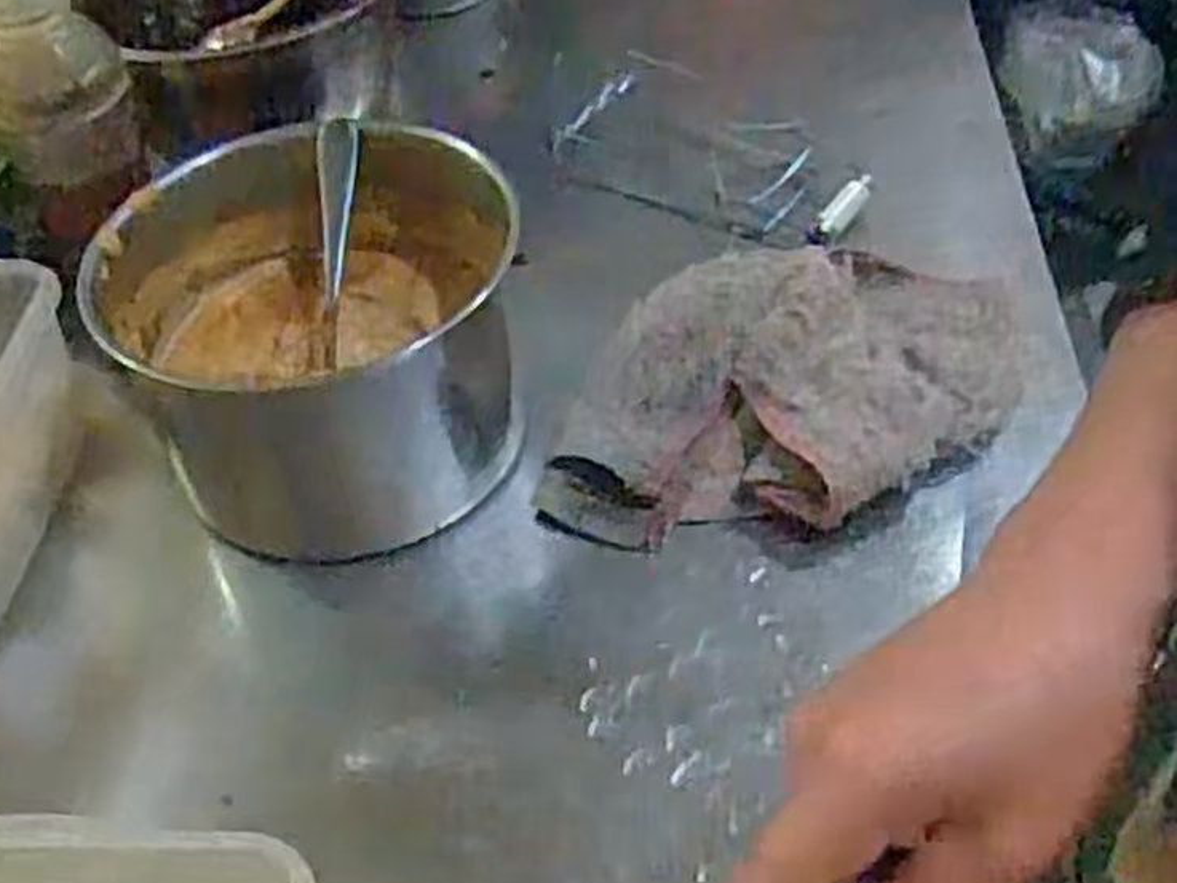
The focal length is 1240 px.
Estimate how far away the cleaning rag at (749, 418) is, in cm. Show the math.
Edge pixels: (563, 424), (1023, 381)
True size ≈ 22.4 cm
Size in pixels = √((1023 - 563)² + (424 - 381)²) = 462 px
Depth = focal length · true size / size in pixels = 1240 · 22.4 / 462 = 60.1 cm
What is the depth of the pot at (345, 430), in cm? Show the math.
Edge pixels: (80, 319), (507, 322)
True size ≈ 20.7 cm
Size in pixels = √((507 - 80)² + (322 - 319)²) = 427 px
Depth = focal length · true size / size in pixels = 1240 · 20.7 / 427 = 60.1 cm
